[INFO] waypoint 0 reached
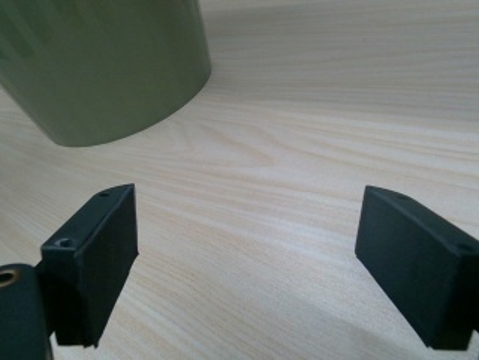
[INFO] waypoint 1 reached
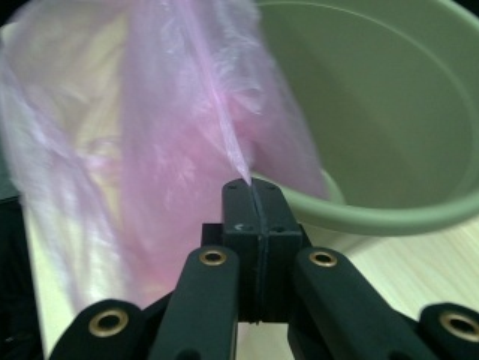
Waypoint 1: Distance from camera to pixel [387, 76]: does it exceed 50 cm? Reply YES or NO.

NO

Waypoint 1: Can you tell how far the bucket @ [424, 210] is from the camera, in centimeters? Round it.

14

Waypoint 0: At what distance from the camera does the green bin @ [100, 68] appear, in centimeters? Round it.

20

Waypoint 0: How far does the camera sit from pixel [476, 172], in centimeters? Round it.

15

